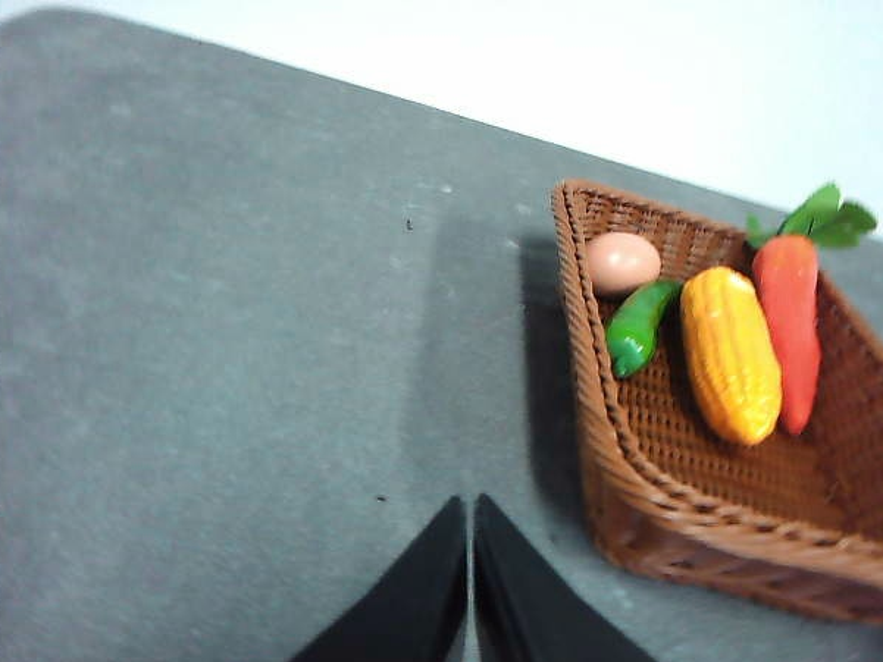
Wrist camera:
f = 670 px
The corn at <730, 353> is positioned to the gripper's right.
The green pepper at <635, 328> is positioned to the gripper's right.
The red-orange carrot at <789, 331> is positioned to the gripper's right.
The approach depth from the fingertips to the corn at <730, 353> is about 22cm.
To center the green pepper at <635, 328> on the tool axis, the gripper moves 9cm to the right and 4cm down.
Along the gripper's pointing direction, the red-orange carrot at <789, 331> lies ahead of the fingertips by 28cm.
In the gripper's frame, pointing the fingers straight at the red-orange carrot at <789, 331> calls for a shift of 19cm to the right and 6cm down.
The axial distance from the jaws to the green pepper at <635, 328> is 24cm.
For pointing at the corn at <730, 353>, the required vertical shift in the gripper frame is down.
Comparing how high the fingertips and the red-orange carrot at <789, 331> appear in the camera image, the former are lower.
